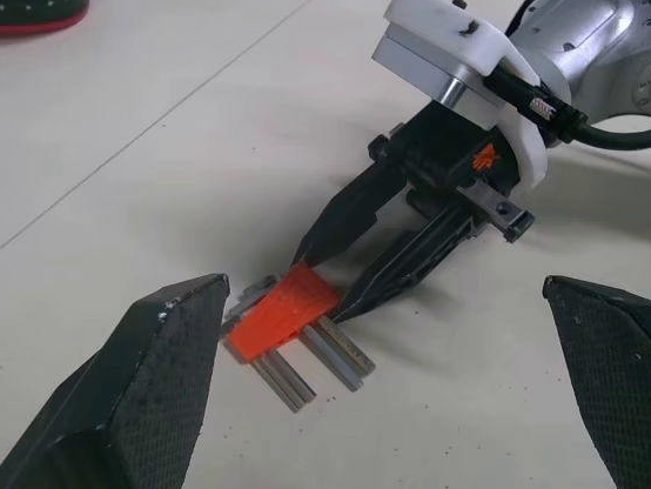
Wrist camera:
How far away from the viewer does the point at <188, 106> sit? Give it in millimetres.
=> About 319 mm from the camera.
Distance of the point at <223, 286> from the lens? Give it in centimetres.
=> Somewhere near 10.2 cm.
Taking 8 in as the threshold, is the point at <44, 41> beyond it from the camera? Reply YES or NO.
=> YES
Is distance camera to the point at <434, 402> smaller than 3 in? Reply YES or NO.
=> NO
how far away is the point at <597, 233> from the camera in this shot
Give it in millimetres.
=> About 233 mm from the camera.
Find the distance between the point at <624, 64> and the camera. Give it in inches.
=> Looks like 7.6 in.
